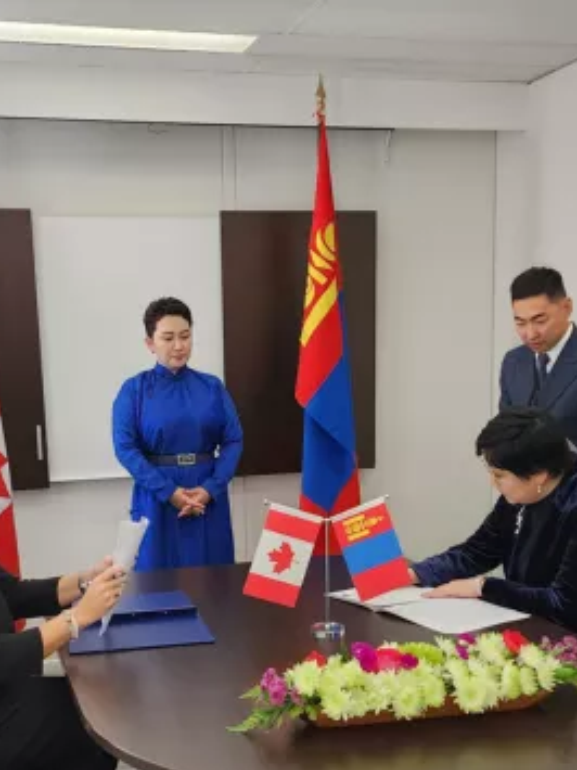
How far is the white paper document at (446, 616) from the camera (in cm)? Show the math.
Endpoints: (382, 612), (527, 616)
Actual span: about 33.7 cm
Span in the image = sqrt((527 - 382)^2 + (616 - 612)^2) = 145 px
Focal length: about 780 px
Distance from the camera = focal length * actual span / span in the image = 780 * 33.7 / 145 = 181.3 cm
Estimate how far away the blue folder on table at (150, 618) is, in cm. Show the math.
Endpoints: (68, 645), (211, 632)
Actual span: about 33.7 cm
Span in the image = sqrt((211 - 68)^2 + (645 - 632)^2) = 144 px
Distance from the camera = focal length * actual span / span in the image = 780 * 33.7 / 144 = 182.5 cm
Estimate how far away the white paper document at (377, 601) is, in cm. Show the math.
Endpoints: (329, 596), (423, 593)
Actual span: about 23.7 cm
Span in the image = sqrt((423 - 329)^2 + (596 - 593)^2) = 94 px
Distance from the camera = focal length * actual span / span in the image = 780 * 23.7 / 94 = 196.7 cm
